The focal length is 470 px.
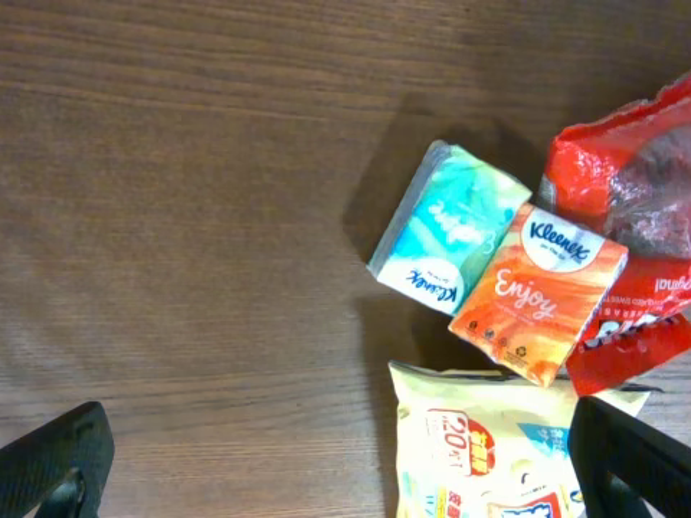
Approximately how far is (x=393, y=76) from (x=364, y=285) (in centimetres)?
10.9

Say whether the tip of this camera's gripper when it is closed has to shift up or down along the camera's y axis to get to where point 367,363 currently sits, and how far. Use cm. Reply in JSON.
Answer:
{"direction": "down", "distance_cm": 2.5}

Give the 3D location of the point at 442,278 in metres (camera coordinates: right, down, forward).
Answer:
(0.048, 0.010, 0.231)

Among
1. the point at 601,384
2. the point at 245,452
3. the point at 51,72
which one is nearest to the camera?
the point at 51,72

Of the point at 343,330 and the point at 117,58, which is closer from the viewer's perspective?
the point at 117,58

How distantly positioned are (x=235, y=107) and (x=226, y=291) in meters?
0.092

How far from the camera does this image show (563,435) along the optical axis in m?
0.233

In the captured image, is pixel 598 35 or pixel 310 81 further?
pixel 598 35

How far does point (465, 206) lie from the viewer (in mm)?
225

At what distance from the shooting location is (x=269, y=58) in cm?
22.1

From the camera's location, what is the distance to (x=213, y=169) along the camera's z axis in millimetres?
228

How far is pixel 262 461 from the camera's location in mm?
268

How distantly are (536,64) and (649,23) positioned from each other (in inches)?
2.73

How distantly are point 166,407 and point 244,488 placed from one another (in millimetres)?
68

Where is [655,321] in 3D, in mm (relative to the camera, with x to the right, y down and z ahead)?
(165, 33, 248)

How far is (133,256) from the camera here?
0.755ft

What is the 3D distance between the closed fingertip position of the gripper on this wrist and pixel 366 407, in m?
0.186

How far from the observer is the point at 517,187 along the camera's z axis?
9.00 inches

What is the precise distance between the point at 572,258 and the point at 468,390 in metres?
0.082

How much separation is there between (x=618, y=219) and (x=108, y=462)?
23.3 centimetres

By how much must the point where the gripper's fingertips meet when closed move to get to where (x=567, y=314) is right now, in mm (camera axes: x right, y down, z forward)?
(103, -9, 119)

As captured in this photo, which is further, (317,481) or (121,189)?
(317,481)

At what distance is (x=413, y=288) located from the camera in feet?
0.757

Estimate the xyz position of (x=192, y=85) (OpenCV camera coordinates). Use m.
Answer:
(-0.072, -0.081, 0.218)

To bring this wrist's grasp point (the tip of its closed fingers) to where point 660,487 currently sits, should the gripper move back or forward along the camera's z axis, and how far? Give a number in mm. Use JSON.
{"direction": "back", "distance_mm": 26}

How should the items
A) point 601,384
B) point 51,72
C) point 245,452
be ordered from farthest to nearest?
1. point 245,452
2. point 601,384
3. point 51,72

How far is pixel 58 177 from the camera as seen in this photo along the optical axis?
21.6 centimetres
